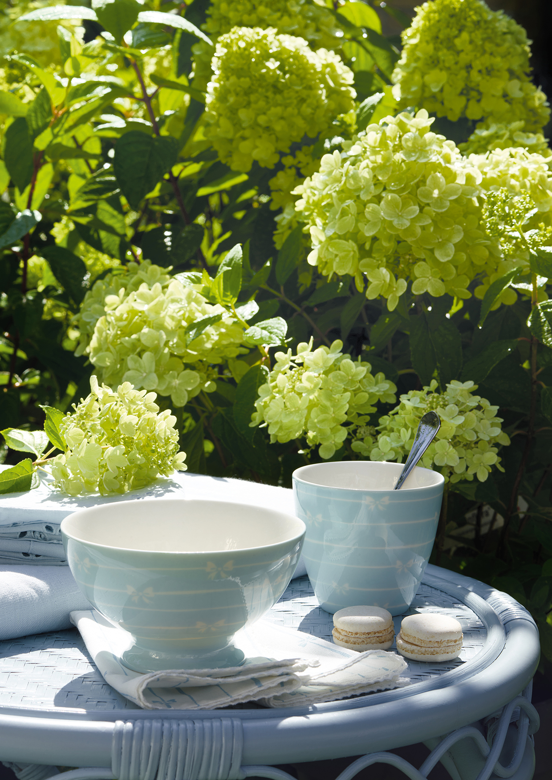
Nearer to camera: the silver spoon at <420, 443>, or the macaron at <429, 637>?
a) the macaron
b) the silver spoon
a)
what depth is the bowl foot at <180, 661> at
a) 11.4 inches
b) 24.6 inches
b)
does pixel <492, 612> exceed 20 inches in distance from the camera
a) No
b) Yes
b)
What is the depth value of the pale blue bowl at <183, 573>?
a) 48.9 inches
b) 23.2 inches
b)
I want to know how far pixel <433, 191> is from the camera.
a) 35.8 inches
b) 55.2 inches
a)
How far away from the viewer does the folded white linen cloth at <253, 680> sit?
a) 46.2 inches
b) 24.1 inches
b)
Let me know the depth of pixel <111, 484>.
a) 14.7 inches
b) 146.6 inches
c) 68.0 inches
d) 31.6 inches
d)
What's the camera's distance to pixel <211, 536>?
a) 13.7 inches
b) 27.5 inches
b)
